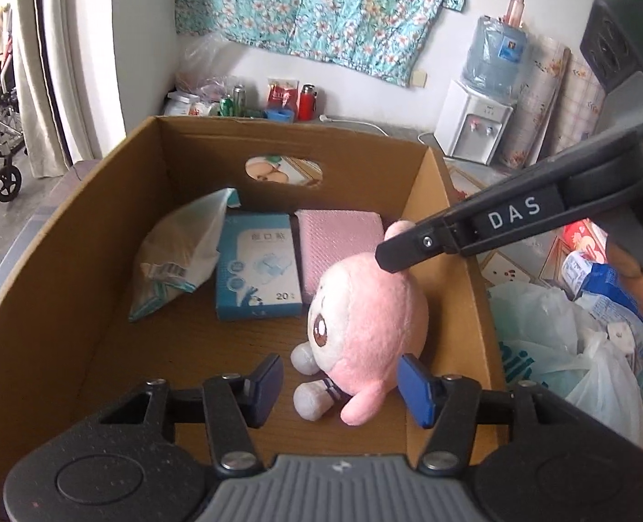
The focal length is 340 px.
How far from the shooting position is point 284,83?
5.136ft

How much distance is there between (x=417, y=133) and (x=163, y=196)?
1606 millimetres

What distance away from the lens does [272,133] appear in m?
0.31

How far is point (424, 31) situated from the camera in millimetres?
1302

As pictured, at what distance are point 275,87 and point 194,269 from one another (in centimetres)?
156.1

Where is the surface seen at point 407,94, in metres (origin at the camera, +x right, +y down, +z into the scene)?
(0.424, -0.856, 1.571)

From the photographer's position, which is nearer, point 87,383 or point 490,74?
point 87,383

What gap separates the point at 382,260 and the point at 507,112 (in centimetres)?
157.0

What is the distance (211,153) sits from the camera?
326 mm

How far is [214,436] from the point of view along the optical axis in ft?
0.22

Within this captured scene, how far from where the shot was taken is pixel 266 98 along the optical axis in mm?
1618

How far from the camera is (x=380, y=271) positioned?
0.20m

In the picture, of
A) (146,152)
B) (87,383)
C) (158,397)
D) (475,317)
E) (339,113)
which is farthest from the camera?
(339,113)

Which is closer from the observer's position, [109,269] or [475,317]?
[475,317]

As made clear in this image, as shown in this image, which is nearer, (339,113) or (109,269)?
(109,269)

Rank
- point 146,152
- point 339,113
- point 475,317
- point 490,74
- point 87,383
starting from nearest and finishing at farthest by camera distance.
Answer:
1. point 475,317
2. point 87,383
3. point 146,152
4. point 490,74
5. point 339,113

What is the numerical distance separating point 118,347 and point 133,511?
0.25 metres

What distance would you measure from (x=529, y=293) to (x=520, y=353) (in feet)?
0.18

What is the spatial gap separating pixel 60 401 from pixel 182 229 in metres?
0.18

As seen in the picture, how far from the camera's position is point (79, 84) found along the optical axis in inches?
38.44

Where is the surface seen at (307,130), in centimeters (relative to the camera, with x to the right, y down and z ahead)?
(-1.4, -12.3, 30.9)

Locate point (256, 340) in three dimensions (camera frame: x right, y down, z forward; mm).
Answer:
(-52, 63, 266)

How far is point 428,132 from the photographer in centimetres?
168.6
